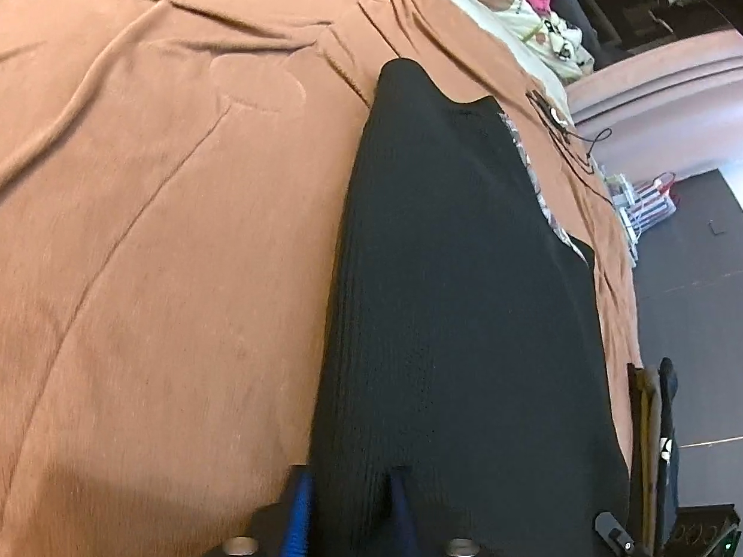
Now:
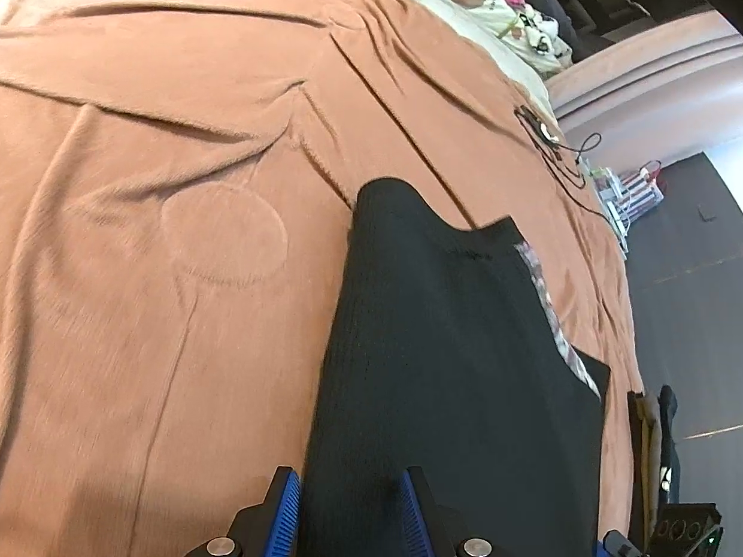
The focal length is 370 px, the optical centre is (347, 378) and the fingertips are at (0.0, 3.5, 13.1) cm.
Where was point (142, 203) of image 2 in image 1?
[199, 53]
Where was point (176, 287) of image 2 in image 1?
[215, 100]
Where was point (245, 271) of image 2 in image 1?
[269, 103]
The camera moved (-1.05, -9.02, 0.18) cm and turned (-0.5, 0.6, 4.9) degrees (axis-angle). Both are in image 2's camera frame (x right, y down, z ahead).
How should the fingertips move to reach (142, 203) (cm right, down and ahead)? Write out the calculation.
Same point in image 1: (199, 53)
Lens distortion: too large to triangulate
Estimated depth ≈ 11.5 cm
Right of the camera ≈ -7.9 cm
Down from the camera ≈ -6.8 cm
From the fingertips = (right, down, depth) - fingertips = (-7.9, -6.8, 11.5) - (0.0, 3.5, 13.1) = (-7.9, -10.3, -1.6) cm
Is that point where the fingertips would close? no
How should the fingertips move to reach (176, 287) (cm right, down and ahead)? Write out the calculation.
Same point in image 1: (215, 100)
Lens distortion: too large to triangulate
Estimated depth ≈ 12.1 cm
Right of the camera ≈ -6.2 cm
Down from the camera ≈ -3.3 cm
From the fingertips = (right, down, depth) - fingertips = (-6.2, -3.3, 12.1) - (0.0, 3.5, 13.1) = (-6.2, -6.8, -1.0) cm
Is that point where the fingertips would close? no
